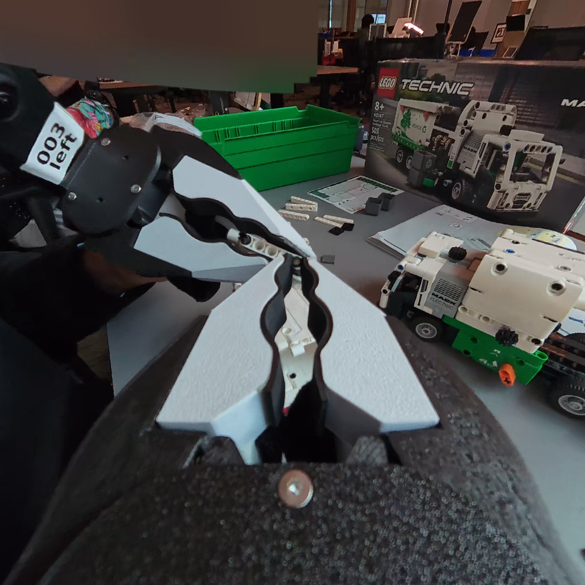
<question>If I'm looking through this camera, how far away is pixel (582, 378)?</question>
<answer>About 21 cm</answer>
<question>Tell me how far into the scene pixel (292, 419) sits, measured from the camera.</question>
<answer>About 20 cm</answer>
<question>What's the camera depth reading for pixel (201, 120)?</question>
<answer>About 61 cm</answer>
<question>Is pixel (8, 84) less than 26 cm away from where the picture was taken?</question>
<answer>Yes</answer>
